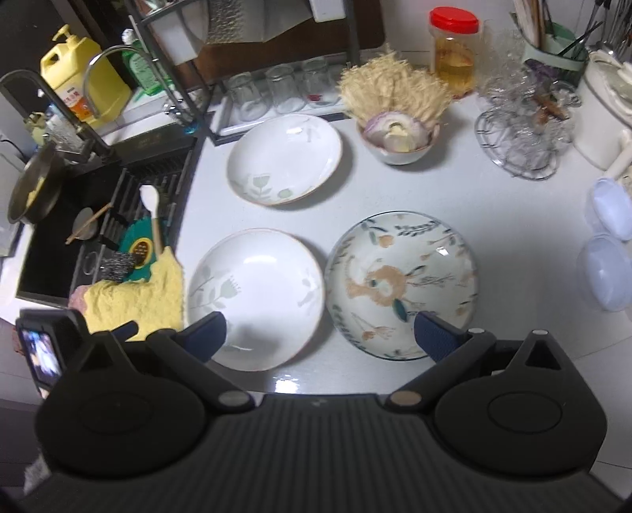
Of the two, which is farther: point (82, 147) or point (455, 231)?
point (82, 147)

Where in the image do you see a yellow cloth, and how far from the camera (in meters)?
[134, 300], 0.404 meters

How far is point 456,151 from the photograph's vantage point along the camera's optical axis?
0.423 m

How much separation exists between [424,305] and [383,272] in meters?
0.065

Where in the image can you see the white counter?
(513,236)

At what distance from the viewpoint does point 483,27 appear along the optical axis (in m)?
0.363

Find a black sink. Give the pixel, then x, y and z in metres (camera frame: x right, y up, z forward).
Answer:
(78, 236), at (-0.809, 0.018, 0.731)

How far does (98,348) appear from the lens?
6.7 cm

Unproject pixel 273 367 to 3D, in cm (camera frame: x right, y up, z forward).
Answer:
(-5.3, -14.3, 30.8)

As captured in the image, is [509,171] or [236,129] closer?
[509,171]

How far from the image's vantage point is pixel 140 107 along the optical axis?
60.6 cm

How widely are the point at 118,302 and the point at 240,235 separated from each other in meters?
0.257

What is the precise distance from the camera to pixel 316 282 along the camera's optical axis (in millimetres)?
344

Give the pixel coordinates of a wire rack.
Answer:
(518, 145)

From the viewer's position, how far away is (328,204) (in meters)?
0.420

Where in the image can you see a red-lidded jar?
(453, 50)

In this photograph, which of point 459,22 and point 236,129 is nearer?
point 459,22

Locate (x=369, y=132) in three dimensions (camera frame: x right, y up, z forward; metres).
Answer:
(0.063, 0.143, 0.358)

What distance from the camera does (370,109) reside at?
1.215 feet

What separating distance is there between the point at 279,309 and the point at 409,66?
39.0 cm

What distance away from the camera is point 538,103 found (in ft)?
0.918

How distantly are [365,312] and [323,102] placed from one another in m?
0.379

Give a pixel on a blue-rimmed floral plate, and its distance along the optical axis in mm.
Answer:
(402, 284), 344 mm
